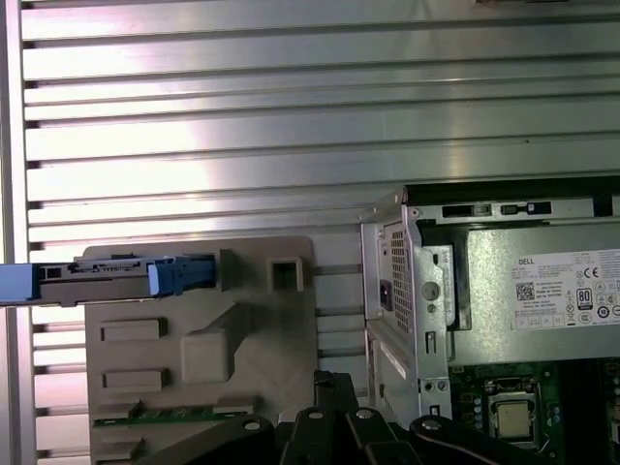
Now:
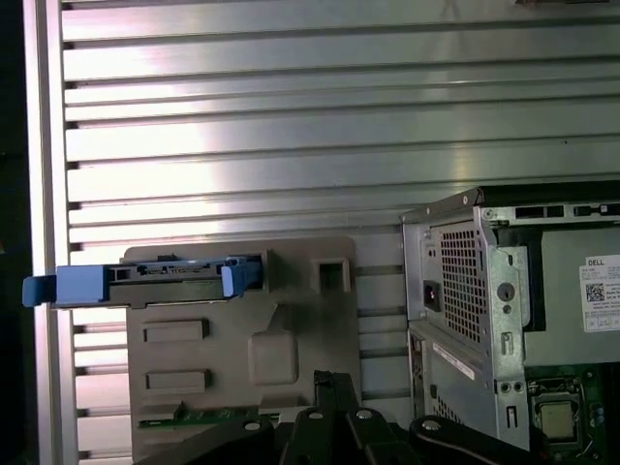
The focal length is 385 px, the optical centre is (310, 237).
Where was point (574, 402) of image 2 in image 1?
[531, 401]
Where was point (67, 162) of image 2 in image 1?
[27, 161]
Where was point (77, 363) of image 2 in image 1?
[36, 362]
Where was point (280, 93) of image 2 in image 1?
[240, 92]
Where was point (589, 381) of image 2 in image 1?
[546, 380]
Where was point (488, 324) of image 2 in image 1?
[413, 323]
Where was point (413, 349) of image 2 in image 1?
[369, 348]
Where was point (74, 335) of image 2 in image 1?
[33, 334]
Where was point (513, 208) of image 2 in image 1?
[440, 207]
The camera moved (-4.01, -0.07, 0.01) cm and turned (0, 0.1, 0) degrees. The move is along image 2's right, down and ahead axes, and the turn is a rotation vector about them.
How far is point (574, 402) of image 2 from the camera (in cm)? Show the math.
Match in image 1: (531, 401)
Lens distortion: small
Corrected for the turn = (531, 401) rotated by (0, -0.1, 0) degrees = (530, 401)
Shift in x = 530 - 574 = -44 px
Pixels from centre = 530 - 310 = 220 px
Depth = (focal length * move right - pixels from centre * move ahead) / shift = (385 * (-4.01) - 220 * 0.01) / (-44) = (-1543.85 - 2.2) / (-44) = -1546.05 / (-44) = 35.1 cm
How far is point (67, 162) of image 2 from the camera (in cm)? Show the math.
Match in image 1: (27, 161)
Lens distortion: small
Corrected for the turn = (27, 161) rotated by (0, -0.1, 0) degrees = (26, 161)
Shift in x = 26 - 67 = -41 px
Pixels from centre = 26 - 310 = -284 px
Depth = (focal length * move right - pixels from centre * move ahead) / shift = (385 * (-4.01) - (-284) * 0.01) / (-41) = (-1543.85 - (-2.84)) / (-41) = -1541.01 / (-41) = 37.6 cm
